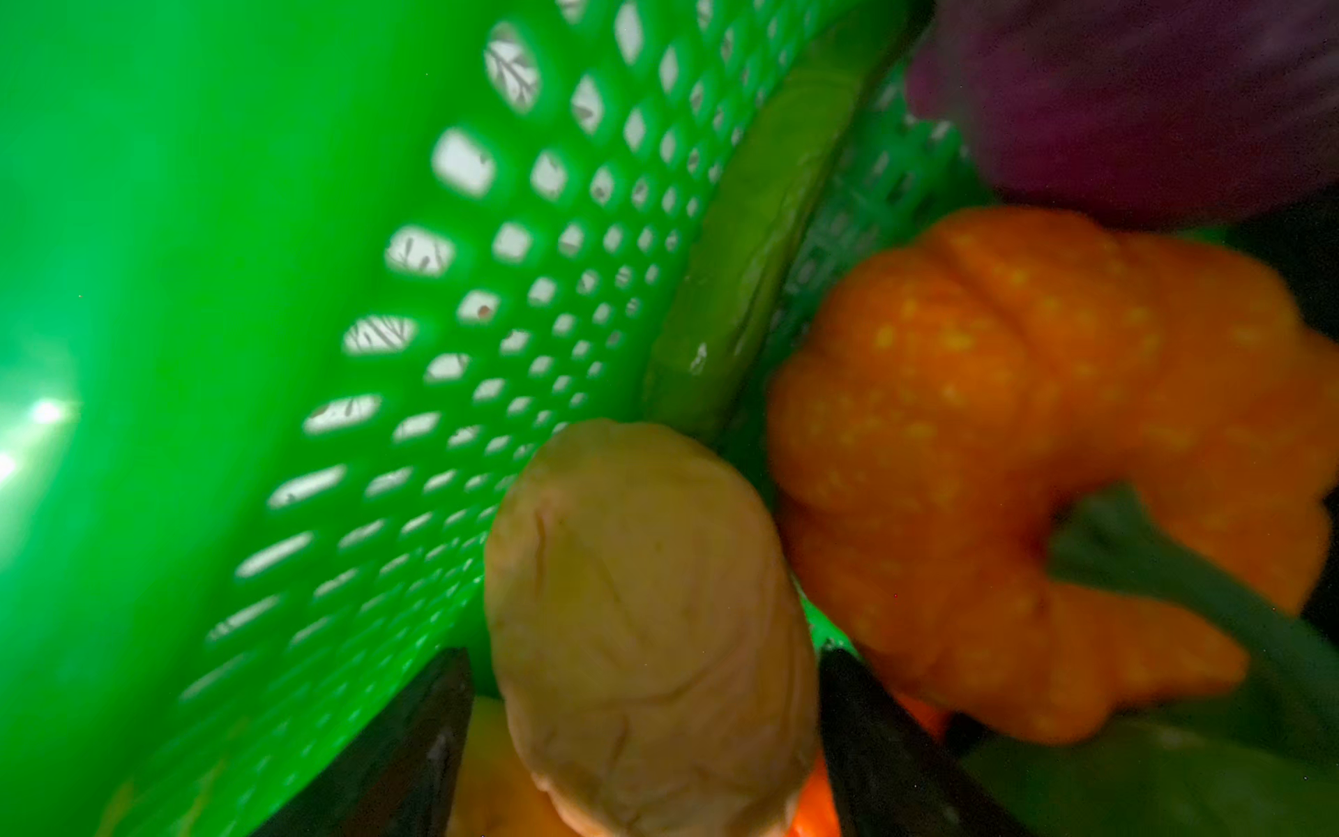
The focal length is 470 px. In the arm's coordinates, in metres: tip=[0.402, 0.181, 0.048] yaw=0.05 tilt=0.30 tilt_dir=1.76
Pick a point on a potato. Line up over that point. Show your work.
Potato: at (653, 652)
Spot straight below the gripper: (639, 676)
Offset right in the picture ~ 0.003 m
Offset up in the picture ~ 0.021 m
Picture right, in the arm's axes = (cos(yaw), sin(yaw)) = (cos(0.05), sin(0.05)) = (0.999, 0.050)
Picture up, in the arm's axes = (-sin(yaw), cos(yaw)) = (-0.050, 0.999)
Move = offset right * picture right + offset up * picture up = 0.003 * (0.999, 0.050) + 0.021 * (-0.050, 0.999) = (0.002, 0.021) m
New position = tip + move = (0.402, 0.181) + (0.002, 0.021) = (0.404, 0.202) m
Distance to move = sqrt(0.002**2 + 0.021**2) = 0.021 m
Lined up already (within 0.02 m)? 0.021 >= 0.02, so no
